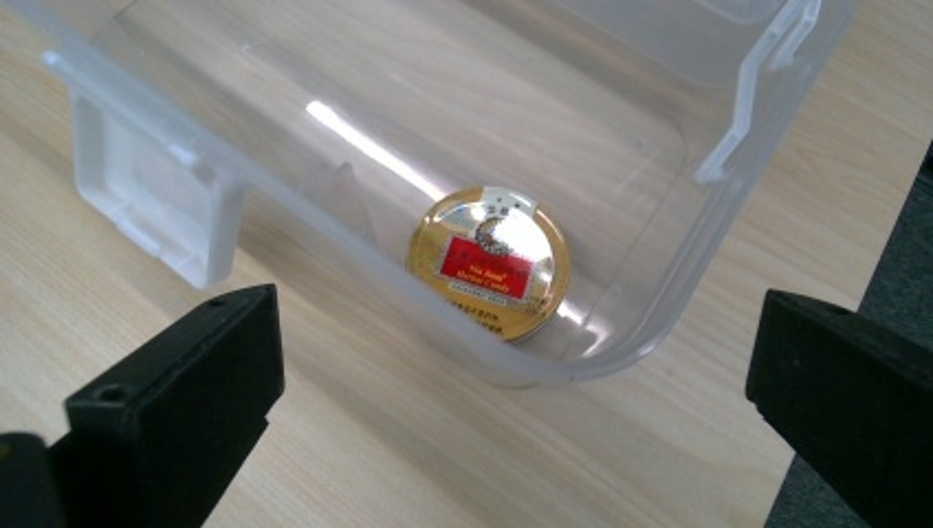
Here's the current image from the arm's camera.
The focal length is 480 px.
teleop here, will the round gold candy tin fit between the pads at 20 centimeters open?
Yes
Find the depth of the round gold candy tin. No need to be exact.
21 centimeters
